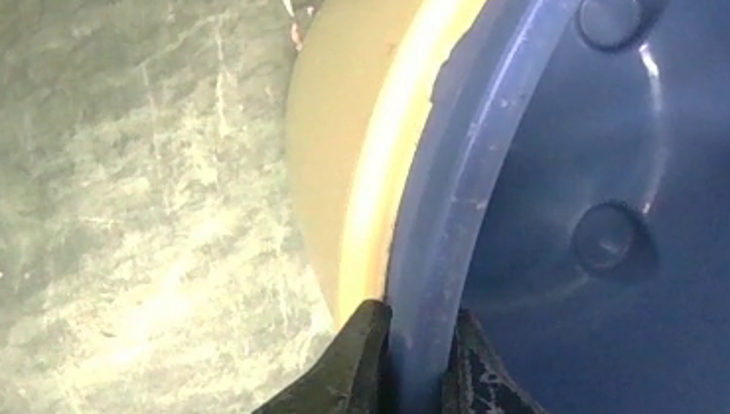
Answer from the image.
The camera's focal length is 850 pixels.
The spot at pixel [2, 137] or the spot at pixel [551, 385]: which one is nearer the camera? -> The spot at pixel [551, 385].
